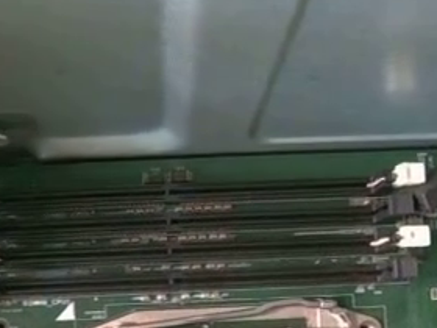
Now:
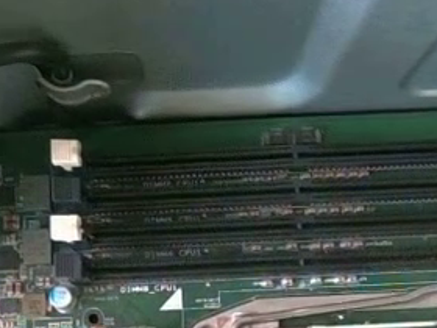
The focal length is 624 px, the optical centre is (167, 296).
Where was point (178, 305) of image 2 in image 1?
[71, 316]
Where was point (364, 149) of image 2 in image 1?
[227, 186]
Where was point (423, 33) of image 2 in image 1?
[247, 103]
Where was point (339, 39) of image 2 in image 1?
[184, 106]
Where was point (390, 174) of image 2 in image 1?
[248, 207]
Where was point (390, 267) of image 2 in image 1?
[247, 285]
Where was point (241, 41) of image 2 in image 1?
[107, 106]
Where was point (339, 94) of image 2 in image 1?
[201, 141]
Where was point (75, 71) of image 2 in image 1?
out of view
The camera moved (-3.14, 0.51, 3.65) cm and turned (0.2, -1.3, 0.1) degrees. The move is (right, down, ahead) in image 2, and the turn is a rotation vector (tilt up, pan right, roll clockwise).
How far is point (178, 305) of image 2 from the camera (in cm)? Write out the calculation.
In image 1: (71, 316)
Lens distortion: small
Corrected for the turn = (71, 316) rotated by (-0.2, 1.3, -0.1) degrees = (85, 318)
Disparity in x = 85 - 178 = -93 px
Pixels from centre = 85 - 167 = -82 px
Depth = (focal length * move right - pixels from centre * move ahead) / disparity = (624 * (-3.14) - (-82) * 3.65) / (-93) = (-1959.36 - (-299.3)) / (-93) = -1660.06 / (-93) = 17.9 cm
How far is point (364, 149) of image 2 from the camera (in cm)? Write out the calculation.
In image 1: (227, 186)
Lens distortion: small
Corrected for the turn = (227, 186) rotated by (-0.2, 1.3, -0.1) degrees = (241, 188)
Disparity in x = 241 - 364 = -123 px
Pixels from centre = 241 - 167 = 74 px
Depth = (focal length * move right - pixels from centre * move ahead) / disparity = (624 * (-3.14) - 74 * 3.65) / (-123) = (-1959.36 - 270.1) / (-123) = -2229.46 / (-123) = 18.1 cm
